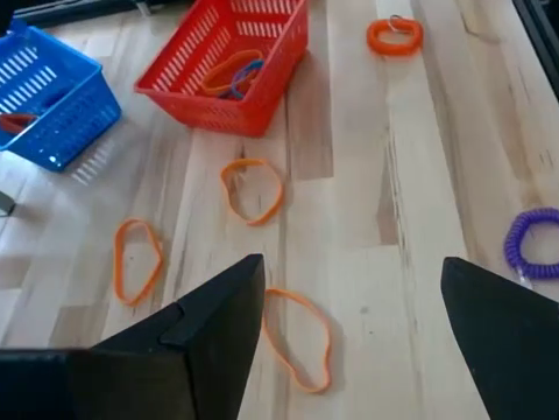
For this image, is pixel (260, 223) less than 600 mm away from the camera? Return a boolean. True
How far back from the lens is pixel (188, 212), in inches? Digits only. 12.7
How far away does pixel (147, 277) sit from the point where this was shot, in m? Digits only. 0.303
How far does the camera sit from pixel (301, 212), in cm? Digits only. 29.2
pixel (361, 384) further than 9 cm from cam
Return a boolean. True
